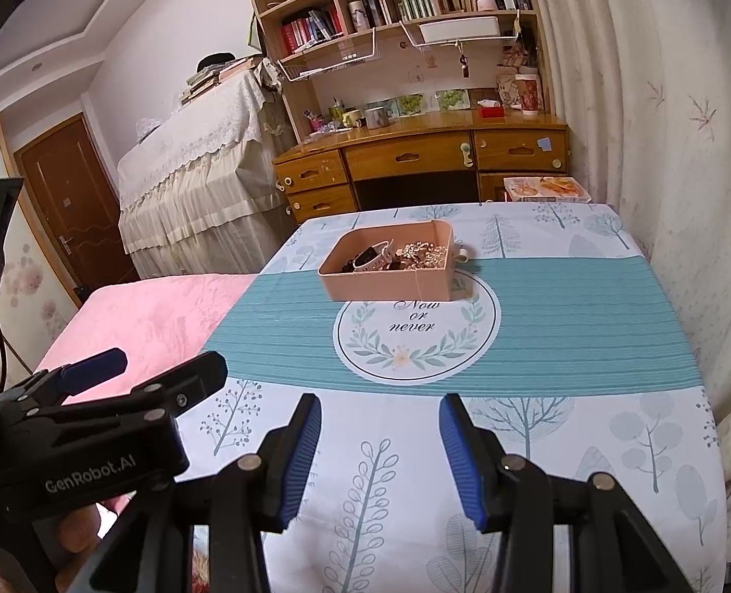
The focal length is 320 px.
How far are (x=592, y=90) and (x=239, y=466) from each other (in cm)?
106.4

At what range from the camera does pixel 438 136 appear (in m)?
1.004

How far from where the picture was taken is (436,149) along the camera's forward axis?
1.040m

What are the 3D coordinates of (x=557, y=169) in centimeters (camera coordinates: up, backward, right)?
(46.1, -91.1, 66.5)

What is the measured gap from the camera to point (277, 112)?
4.417ft

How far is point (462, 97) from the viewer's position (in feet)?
4.249

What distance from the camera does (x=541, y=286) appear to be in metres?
0.360

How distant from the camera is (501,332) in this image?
1.062 ft

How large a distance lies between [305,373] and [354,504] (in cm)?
16.8

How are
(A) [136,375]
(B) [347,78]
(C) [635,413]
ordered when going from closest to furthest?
(C) [635,413], (A) [136,375], (B) [347,78]

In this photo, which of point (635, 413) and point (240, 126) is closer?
point (635, 413)

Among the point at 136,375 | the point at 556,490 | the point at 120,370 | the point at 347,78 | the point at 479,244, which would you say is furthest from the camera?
the point at 347,78

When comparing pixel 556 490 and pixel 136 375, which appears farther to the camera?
pixel 136 375

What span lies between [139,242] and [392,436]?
91.07 inches

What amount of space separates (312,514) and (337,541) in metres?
0.034

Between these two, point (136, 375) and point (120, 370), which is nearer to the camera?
point (120, 370)

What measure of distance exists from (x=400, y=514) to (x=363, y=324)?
0.233 metres

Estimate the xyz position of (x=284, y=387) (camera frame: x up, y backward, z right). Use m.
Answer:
(-0.104, -0.348, -0.095)

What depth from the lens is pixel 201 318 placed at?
779mm

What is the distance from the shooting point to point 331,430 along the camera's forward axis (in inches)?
11.35

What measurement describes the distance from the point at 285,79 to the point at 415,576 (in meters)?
1.670

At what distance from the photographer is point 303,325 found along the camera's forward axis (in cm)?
42.7

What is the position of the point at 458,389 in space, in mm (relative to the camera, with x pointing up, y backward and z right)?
(-88, -285, 88)
